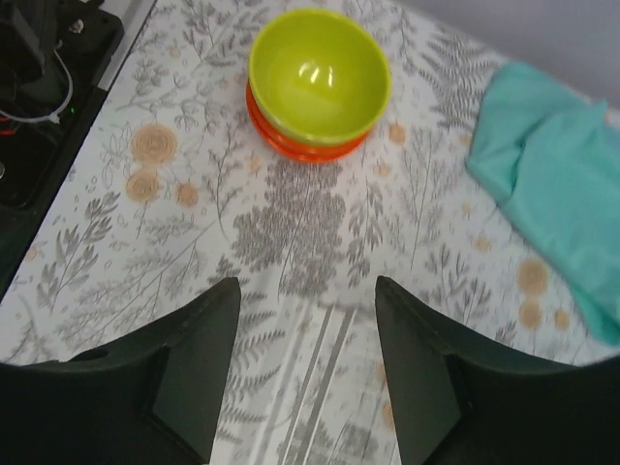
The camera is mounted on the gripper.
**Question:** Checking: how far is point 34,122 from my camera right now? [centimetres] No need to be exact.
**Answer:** 32 cm.

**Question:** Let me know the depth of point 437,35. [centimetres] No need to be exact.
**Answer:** 43 cm.

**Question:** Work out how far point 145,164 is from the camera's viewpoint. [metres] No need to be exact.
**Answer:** 0.34 m.

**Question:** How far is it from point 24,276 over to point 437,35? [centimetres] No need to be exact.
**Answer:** 48 cm.

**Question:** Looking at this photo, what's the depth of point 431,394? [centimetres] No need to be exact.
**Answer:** 8 cm.

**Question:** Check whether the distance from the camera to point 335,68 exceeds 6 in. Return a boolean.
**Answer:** True

